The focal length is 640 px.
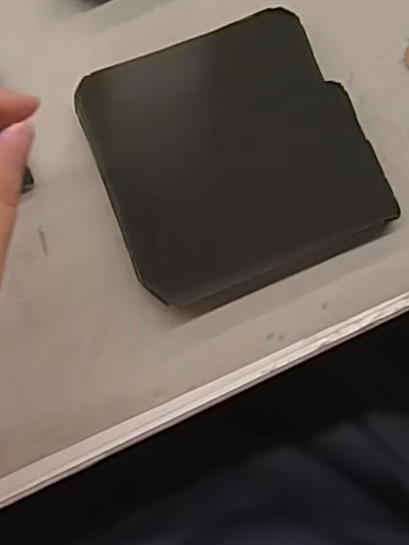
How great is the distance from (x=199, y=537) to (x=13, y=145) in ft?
0.802

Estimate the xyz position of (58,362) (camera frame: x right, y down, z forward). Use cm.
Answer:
(-7.7, 4.6, 34.0)

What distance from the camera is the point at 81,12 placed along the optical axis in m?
0.345

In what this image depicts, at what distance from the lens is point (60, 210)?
0.339m

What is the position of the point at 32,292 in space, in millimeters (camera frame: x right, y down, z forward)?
(-91, 10, 339)

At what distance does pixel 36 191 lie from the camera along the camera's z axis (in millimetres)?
340

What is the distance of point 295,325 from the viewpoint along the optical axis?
344 mm

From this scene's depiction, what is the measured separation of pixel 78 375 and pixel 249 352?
0.299 feet

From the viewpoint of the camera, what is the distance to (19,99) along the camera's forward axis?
0.827 feet

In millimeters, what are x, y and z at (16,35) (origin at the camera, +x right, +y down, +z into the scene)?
(-106, -134, 344)

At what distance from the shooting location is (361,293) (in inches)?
13.65

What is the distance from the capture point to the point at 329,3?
352 millimetres

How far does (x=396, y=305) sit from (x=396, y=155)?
8.3cm

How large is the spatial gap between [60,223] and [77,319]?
2.05 inches

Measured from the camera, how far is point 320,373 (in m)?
0.488

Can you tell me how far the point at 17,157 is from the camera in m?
0.247

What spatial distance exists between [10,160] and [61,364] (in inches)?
5.18

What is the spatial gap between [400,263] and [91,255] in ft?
0.547
